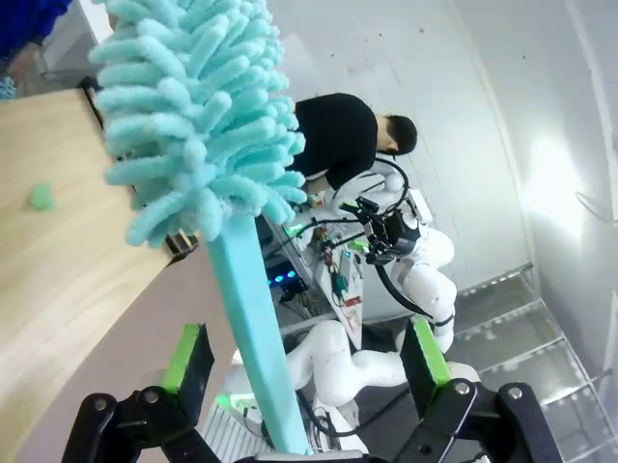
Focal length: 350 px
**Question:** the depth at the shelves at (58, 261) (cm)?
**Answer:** Around 20.0 cm.

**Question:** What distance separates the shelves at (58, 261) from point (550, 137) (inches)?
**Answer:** Around 114.2 in.

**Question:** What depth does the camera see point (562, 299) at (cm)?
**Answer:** Around 277.2 cm.

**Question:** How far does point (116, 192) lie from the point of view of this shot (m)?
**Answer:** Around 0.280 m.

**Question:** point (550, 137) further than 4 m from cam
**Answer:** No.

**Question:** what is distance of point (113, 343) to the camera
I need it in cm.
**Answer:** Around 56.0 cm.

